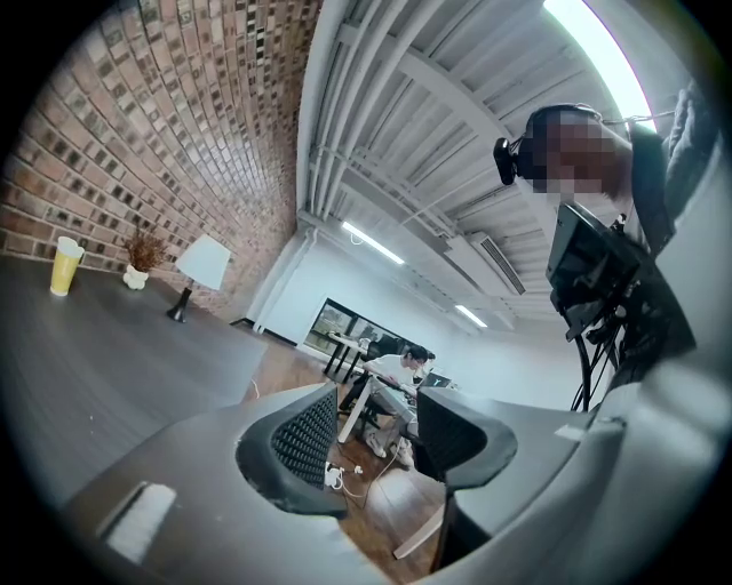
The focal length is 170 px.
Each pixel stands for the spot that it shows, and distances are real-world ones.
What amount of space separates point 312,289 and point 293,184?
2.12 metres

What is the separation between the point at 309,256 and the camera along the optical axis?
11.548ft

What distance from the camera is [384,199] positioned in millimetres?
2190

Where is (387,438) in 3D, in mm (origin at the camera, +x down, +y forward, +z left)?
(1366, 1340, -153)

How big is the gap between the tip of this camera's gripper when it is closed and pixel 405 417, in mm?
1056

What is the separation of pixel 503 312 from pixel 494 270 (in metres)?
1.68

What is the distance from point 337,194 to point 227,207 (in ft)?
6.92

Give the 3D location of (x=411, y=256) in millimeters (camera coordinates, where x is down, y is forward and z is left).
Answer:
(-759, 3452, -827)

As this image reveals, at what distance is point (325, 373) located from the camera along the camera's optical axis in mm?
2931

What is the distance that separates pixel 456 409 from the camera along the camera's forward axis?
0.07 meters

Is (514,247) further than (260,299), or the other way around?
(260,299)

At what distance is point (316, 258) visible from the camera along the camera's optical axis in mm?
3575

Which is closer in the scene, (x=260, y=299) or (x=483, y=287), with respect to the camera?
(x=483, y=287)

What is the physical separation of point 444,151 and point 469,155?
25.5 cm

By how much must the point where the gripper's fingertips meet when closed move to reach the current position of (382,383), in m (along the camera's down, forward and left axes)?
(0.677, 1.192, -0.086)

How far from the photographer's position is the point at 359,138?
162.8 cm

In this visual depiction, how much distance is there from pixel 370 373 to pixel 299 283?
2.60 meters

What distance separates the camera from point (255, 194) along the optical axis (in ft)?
4.32

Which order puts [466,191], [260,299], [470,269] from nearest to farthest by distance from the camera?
[466,191], [470,269], [260,299]

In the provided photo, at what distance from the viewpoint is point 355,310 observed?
3910mm

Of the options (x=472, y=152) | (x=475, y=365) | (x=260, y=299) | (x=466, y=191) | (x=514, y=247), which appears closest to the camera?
(x=472, y=152)

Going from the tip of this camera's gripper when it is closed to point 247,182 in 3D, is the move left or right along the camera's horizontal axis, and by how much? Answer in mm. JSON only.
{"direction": "left", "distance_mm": 1015}

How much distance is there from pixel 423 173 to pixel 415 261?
6.416ft

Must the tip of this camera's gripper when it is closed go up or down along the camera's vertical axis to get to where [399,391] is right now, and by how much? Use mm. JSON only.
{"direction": "down", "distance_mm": 715}

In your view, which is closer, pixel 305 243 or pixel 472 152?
pixel 472 152

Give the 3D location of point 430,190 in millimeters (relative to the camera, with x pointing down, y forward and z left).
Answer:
(-1292, 1908, -745)

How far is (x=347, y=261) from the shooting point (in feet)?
12.57
